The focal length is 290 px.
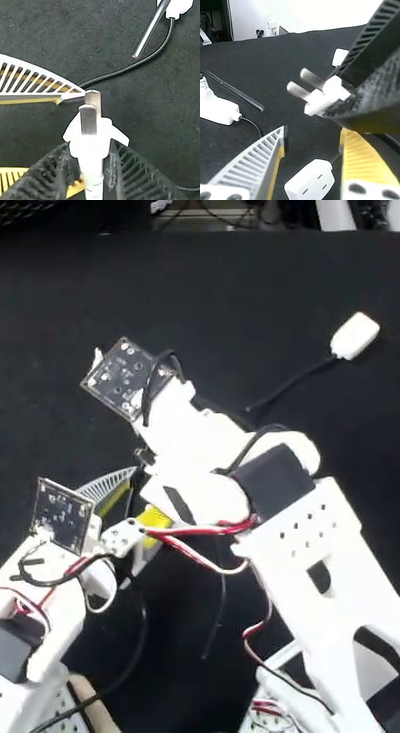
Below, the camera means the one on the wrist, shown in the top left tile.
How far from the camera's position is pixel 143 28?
0.857 ft

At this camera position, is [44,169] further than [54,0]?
No

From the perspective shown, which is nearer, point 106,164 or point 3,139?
point 106,164

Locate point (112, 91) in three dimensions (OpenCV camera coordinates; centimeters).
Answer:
(1.1, -0.7, 25.6)

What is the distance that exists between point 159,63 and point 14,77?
162mm

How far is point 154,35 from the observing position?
0.861 ft

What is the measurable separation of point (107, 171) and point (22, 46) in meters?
0.170

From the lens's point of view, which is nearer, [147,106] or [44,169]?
[44,169]

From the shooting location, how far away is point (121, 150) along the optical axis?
116 millimetres

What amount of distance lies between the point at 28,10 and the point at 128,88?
110 mm

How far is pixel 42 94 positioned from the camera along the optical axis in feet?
0.448

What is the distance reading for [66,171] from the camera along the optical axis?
10.6 cm

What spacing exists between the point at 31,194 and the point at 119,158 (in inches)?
1.39

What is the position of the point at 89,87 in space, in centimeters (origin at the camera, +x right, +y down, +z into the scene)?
(-0.9, -1.1, 25.4)

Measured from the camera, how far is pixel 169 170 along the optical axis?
0.259 m

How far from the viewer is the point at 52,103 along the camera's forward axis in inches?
9.82

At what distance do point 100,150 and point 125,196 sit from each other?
0.061 ft

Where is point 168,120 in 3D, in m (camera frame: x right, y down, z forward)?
(0.062, 0.018, 0.261)

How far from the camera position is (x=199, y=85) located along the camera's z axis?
10.46 inches

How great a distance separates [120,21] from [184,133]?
0.117m

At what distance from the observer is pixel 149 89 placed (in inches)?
10.23
